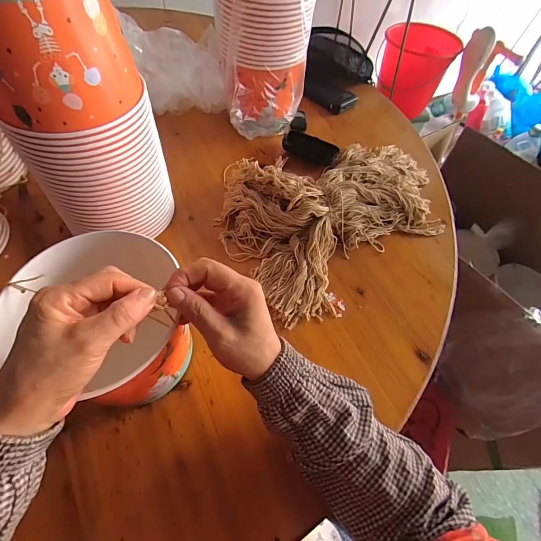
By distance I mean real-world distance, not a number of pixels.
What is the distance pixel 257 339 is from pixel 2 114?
1.111 feet

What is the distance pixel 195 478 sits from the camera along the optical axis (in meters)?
0.331

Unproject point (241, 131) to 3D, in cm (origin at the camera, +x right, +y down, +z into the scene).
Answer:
(-5.8, -28.1, 63.3)

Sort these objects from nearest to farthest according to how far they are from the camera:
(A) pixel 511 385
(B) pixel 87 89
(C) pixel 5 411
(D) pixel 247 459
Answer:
1. (C) pixel 5 411
2. (B) pixel 87 89
3. (D) pixel 247 459
4. (A) pixel 511 385

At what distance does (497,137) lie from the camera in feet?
5.062

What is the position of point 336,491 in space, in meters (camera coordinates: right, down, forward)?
(0.061, 0.206, 0.293)

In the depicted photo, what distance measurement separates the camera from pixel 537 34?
76.77 inches

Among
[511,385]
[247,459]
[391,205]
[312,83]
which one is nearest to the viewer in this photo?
[247,459]

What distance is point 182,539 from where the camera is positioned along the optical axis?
303 mm

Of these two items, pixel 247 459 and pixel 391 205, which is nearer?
pixel 247 459

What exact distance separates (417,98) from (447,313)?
132.4cm

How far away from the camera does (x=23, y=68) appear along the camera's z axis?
0.272 metres

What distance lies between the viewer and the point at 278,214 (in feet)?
1.565

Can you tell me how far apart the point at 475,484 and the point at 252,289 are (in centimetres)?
119.5

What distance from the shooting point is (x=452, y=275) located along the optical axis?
0.489 metres

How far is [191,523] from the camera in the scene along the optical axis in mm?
311

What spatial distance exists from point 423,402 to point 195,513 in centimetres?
50.8

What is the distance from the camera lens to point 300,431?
0.279 m

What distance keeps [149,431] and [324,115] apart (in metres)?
0.696

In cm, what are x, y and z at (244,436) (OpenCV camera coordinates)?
(-3.0, 18.7, 35.4)

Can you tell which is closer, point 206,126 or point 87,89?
point 87,89

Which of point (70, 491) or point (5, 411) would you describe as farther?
point (70, 491)

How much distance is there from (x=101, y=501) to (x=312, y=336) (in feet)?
0.946
